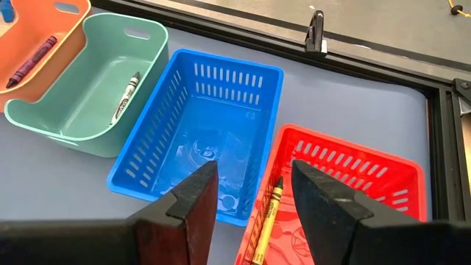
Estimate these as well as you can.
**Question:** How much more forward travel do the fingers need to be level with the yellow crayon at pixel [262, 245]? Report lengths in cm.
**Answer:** 5.6

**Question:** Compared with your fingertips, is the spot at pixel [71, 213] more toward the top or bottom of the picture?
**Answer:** bottom

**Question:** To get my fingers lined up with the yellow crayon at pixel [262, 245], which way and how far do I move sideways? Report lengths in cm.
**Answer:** 1.2 to the right

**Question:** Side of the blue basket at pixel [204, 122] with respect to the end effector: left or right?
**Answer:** left

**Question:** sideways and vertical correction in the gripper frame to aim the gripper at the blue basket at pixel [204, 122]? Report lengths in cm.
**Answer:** 4.4 to the left and 2.8 down

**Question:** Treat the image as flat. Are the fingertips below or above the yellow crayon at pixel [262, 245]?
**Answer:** above

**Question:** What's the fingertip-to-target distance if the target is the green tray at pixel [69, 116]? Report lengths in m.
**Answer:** 0.243

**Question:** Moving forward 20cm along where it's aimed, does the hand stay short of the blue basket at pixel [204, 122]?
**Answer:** no

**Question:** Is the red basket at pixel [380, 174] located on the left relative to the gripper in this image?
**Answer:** no

